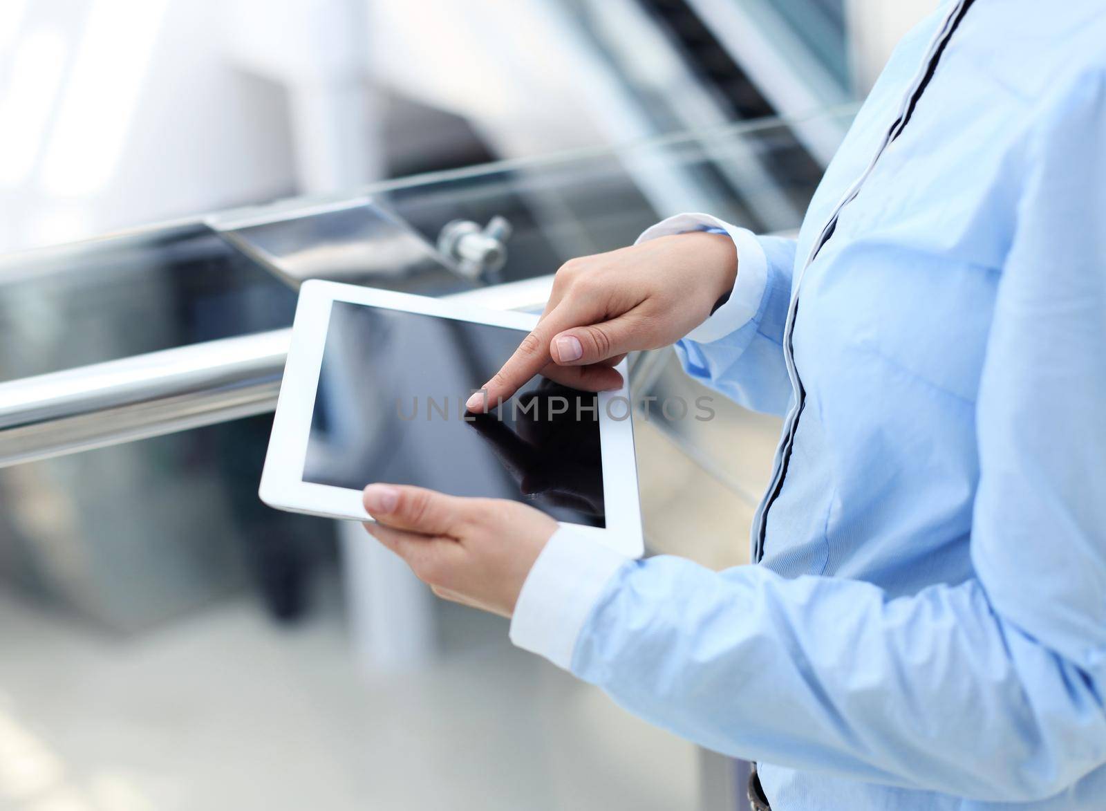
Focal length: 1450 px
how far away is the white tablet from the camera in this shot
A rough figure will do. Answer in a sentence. In this image, the depth of the white tablet is roughly 79cm.
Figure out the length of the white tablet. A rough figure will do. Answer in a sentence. Lengthwise, the white tablet comes in at around 20cm.
